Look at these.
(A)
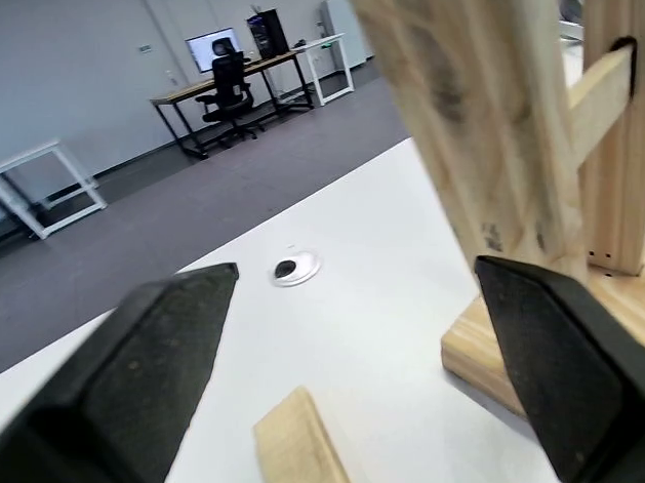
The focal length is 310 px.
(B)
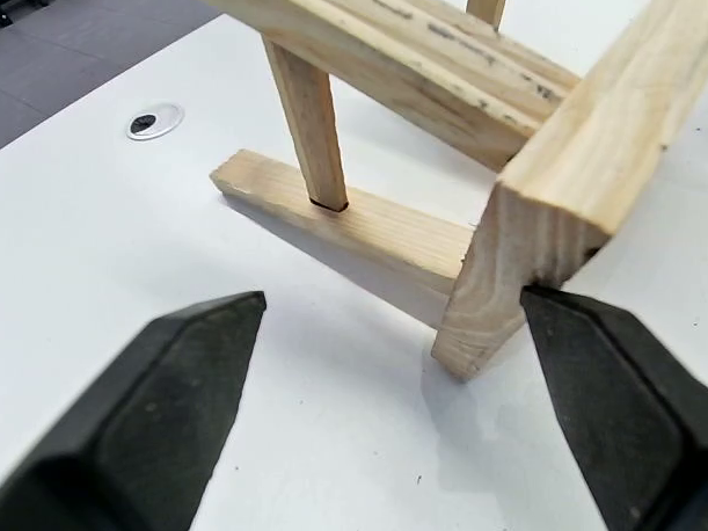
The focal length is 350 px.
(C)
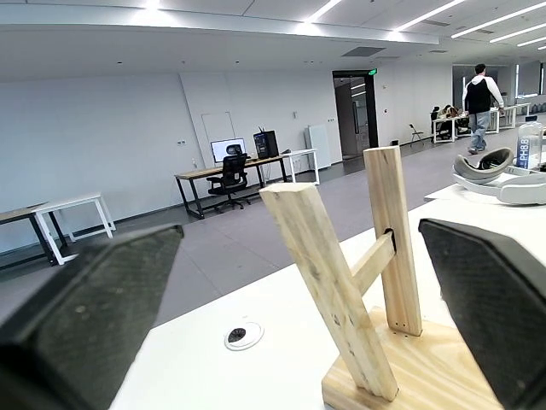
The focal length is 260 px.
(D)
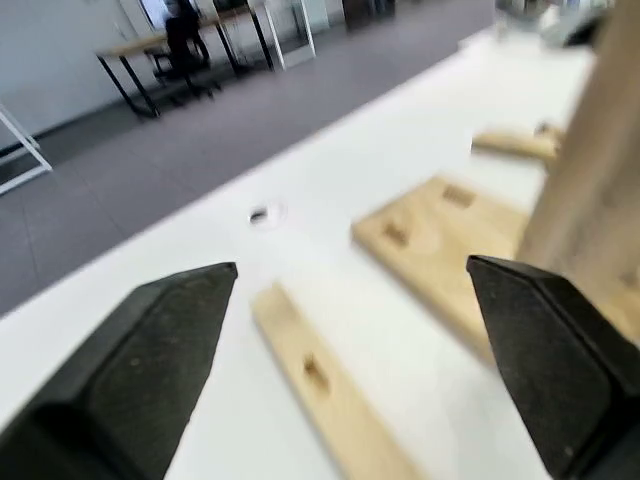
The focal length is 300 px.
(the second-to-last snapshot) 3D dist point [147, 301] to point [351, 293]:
5.2 inches
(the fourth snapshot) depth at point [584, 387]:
2.1 inches
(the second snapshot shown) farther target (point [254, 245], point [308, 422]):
point [254, 245]
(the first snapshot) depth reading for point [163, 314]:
2.5 inches
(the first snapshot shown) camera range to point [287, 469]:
6.5 inches
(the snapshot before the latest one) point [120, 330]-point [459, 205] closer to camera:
point [120, 330]
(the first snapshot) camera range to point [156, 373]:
2.4 inches
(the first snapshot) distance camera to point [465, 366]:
7.3 inches
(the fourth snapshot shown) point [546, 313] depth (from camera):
2.5 inches
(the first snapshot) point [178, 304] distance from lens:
2.7 inches
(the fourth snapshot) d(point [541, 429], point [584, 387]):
0.7 inches
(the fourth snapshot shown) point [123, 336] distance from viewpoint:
2.1 inches
